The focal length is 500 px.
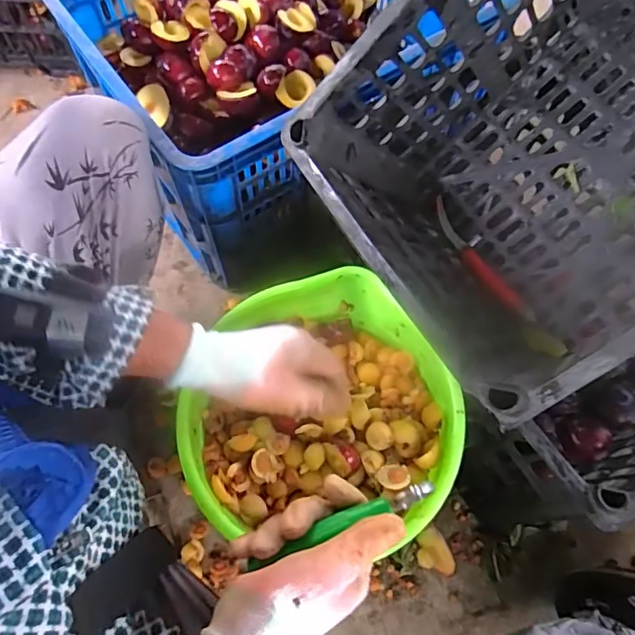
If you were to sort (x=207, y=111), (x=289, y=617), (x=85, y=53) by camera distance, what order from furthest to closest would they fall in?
(x=207, y=111) > (x=85, y=53) > (x=289, y=617)

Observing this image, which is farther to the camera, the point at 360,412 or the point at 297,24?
the point at 297,24

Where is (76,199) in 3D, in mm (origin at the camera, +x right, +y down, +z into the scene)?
(-212, -104, 440)

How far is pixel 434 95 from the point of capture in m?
0.544

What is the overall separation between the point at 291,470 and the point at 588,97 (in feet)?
1.740

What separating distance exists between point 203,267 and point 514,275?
18.67 inches

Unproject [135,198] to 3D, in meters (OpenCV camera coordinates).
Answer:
(-0.179, -0.117, 0.491)

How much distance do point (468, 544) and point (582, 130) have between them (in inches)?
21.19

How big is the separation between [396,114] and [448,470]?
1.247 ft

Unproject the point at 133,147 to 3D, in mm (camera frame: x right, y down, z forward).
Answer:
(-180, -166, 490)

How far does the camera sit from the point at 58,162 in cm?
44.5

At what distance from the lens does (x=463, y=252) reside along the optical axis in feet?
2.116

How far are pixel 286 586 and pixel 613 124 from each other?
1.882 feet

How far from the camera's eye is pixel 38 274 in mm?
334

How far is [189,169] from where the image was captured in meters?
0.524

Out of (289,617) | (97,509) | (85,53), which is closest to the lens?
(289,617)

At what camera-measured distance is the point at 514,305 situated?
61.5 centimetres

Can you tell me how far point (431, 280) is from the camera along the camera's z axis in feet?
1.577

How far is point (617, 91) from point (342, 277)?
370mm

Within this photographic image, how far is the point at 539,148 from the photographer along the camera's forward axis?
0.601 meters

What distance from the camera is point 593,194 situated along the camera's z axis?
0.574 m

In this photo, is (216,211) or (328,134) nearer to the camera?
(328,134)

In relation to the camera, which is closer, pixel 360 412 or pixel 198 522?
pixel 360 412
